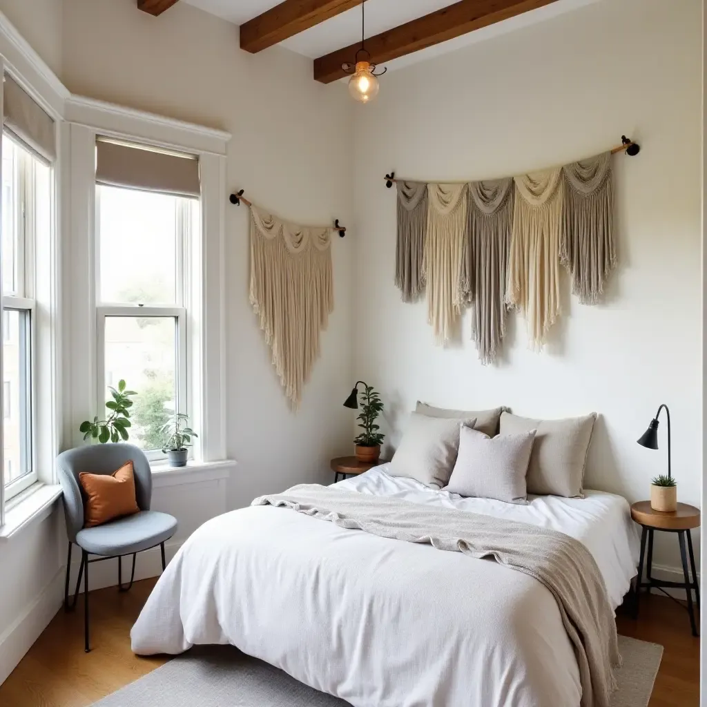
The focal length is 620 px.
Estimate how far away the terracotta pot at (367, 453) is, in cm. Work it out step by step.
Opposite edges: (355, 453), (380, 453)
Actual size ~ 16.7 cm
Size in the image = 380 - 355 = 25 px
Distance from the camera = focal length * actual size / size in the image = 620 * 16.7 / 25 = 414.2 cm
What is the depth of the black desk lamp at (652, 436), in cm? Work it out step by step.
Opposite edges: (666, 405), (667, 476)
Actual size ~ 35.0 cm
Size in the image = sqrt((667 - 666)**2 + (476 - 405)**2) = 71 px
Distance from the camera = focal length * actual size / size in the image = 620 * 35.0 / 71 = 305.6 cm
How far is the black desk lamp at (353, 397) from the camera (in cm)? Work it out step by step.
Opposite edges: (360, 381), (349, 408)
Actual size ~ 19.5 cm
Size in the image = sqrt((360 - 349)**2 + (408 - 381)**2) = 29 px
Distance from the camera = focal length * actual size / size in the image = 620 * 19.5 / 29 = 416.9 cm
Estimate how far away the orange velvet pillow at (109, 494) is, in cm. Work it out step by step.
Opposite edges: (84, 472), (92, 527)
Actual size ~ 26.7 cm
Size in the image = sqrt((92 - 84)**2 + (527 - 472)**2) = 56 px
Distance from the camera = focal length * actual size / size in the image = 620 * 26.7 / 56 = 295.6 cm
